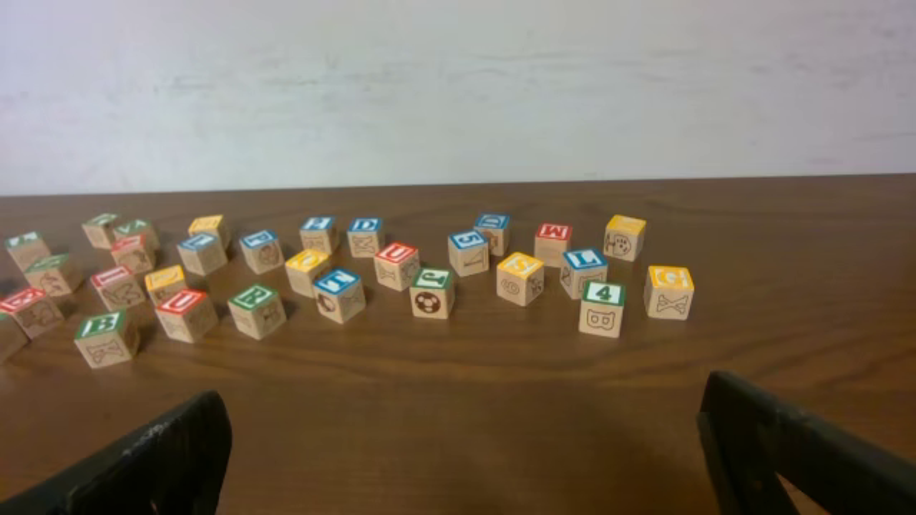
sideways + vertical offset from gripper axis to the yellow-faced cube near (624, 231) 0.157m right; 0.087m down
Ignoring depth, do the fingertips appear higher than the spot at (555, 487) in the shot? yes
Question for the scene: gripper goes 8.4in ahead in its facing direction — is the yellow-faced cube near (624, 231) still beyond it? yes
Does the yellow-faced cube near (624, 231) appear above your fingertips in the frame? yes
